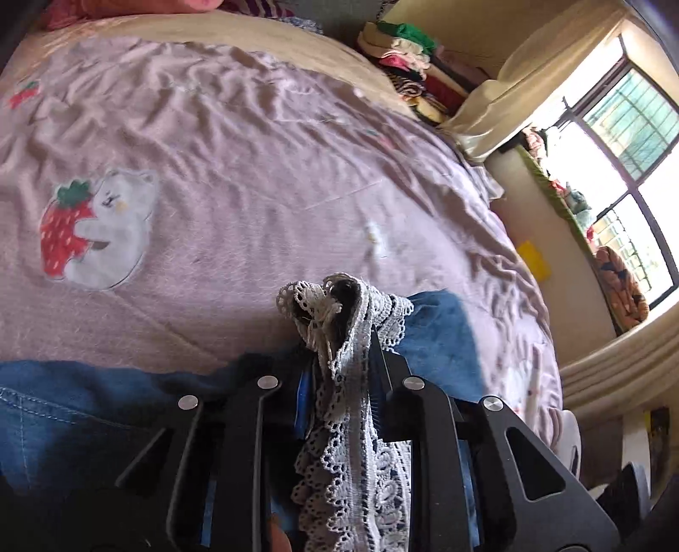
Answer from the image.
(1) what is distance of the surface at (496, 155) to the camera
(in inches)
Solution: 59.6 inches
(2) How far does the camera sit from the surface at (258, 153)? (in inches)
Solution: 7.8 inches
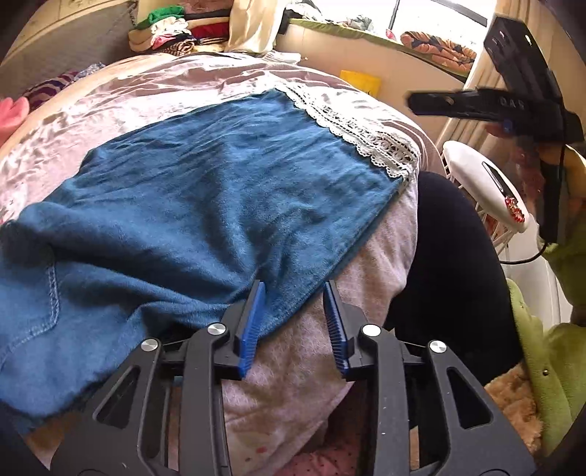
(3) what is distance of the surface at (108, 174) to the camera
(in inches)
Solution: 4.8 inches
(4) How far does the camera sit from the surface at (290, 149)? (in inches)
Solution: 6.9 inches
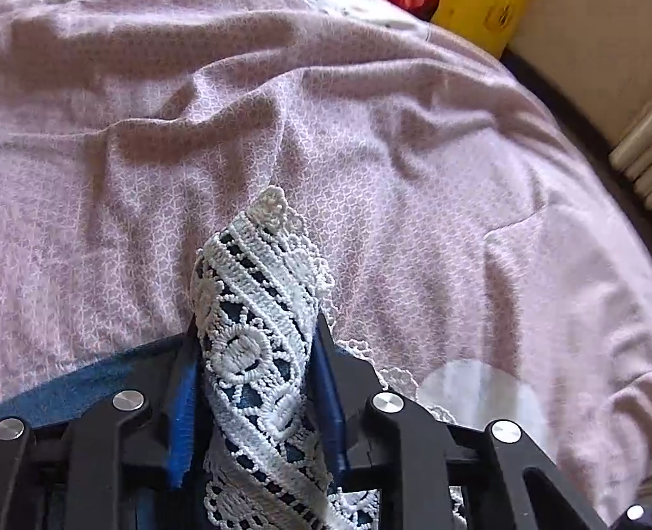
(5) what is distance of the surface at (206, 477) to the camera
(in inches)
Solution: 3.6 inches
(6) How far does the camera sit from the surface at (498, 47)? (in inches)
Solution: 44.8 inches
